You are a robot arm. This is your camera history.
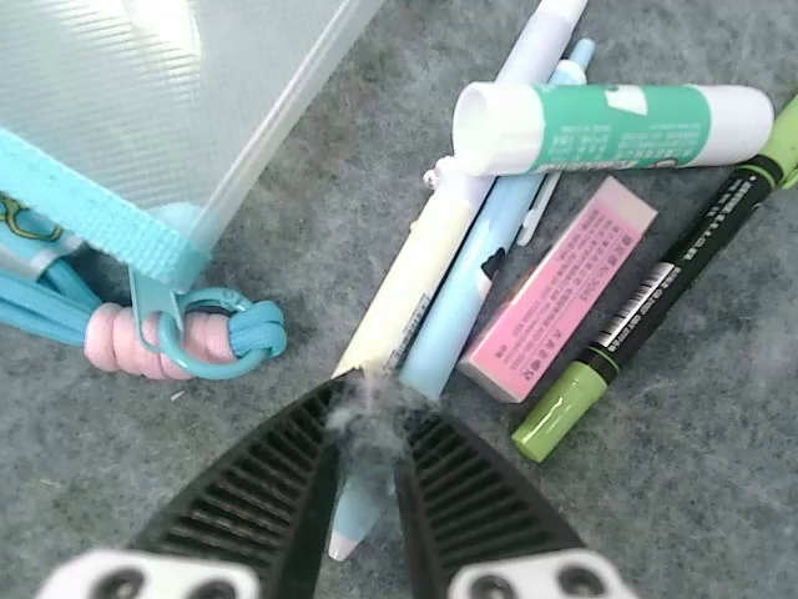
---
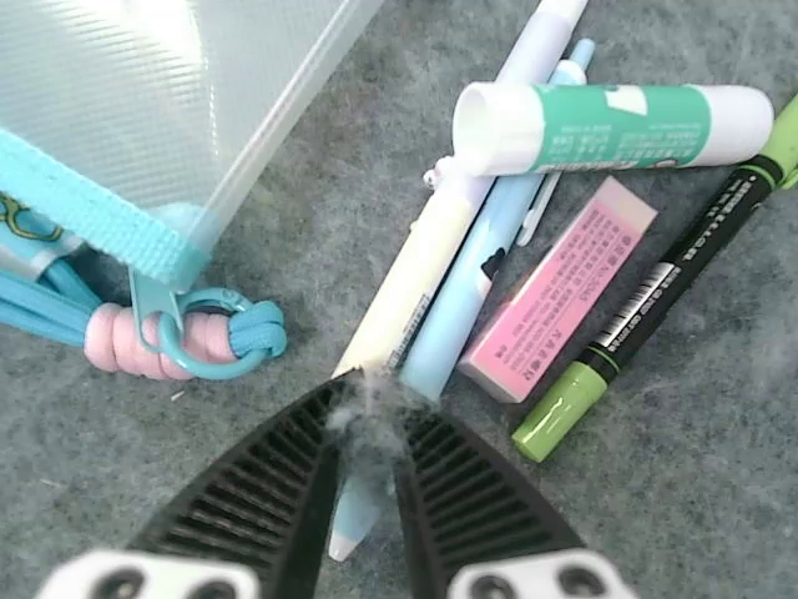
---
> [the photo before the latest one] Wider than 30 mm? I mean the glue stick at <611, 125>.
Nope
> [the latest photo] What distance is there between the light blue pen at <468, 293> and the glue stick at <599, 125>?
They're about 48 mm apart.
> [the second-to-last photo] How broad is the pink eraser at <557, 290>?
16 mm
